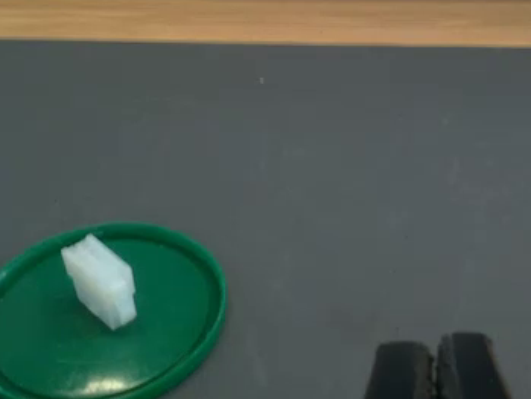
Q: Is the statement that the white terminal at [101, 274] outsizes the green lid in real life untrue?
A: yes
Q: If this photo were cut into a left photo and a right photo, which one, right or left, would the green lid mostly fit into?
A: left
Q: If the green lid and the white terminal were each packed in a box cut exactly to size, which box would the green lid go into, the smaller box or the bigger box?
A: the bigger box
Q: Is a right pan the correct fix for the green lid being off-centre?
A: no
